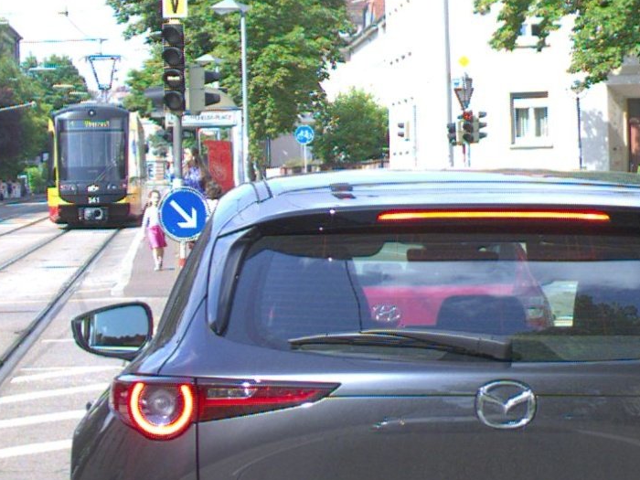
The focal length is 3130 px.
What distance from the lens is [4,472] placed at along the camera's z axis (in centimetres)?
1596

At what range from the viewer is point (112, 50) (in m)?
38.8

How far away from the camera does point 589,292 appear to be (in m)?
8.22

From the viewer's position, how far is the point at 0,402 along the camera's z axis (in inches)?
810

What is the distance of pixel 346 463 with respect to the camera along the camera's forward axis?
604 cm
